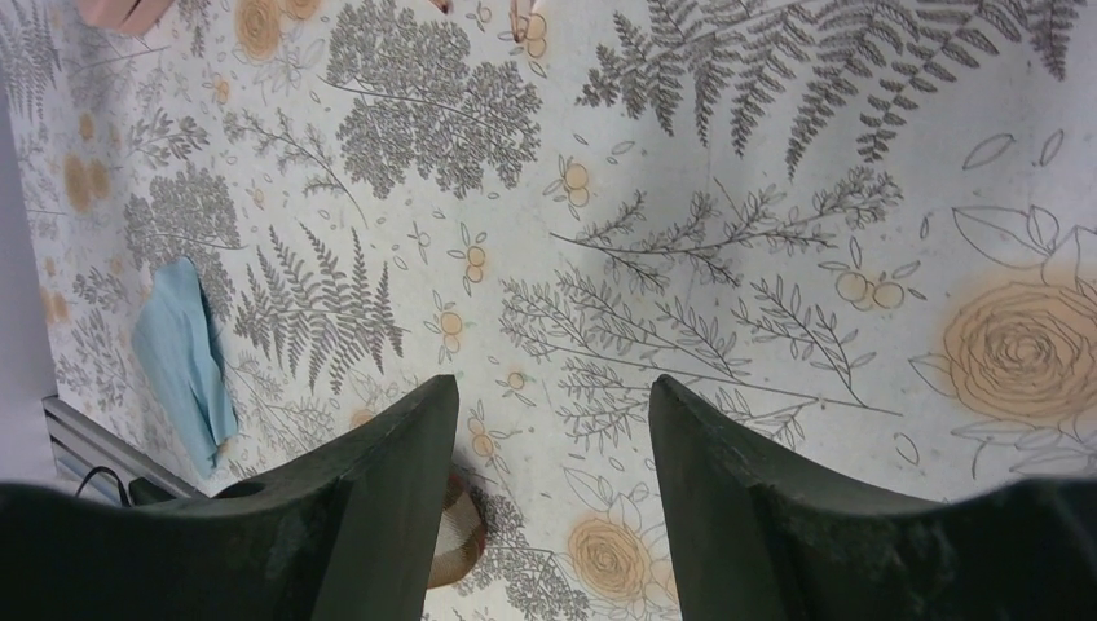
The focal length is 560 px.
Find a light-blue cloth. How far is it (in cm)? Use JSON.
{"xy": [172, 349], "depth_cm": 41.3}
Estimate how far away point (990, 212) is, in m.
0.154
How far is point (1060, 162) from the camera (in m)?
0.145
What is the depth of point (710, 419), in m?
0.108
